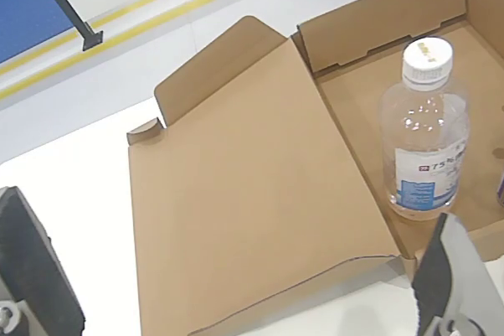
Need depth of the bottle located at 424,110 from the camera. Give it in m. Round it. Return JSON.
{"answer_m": 0.28}
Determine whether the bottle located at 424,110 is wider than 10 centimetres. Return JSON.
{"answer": false}
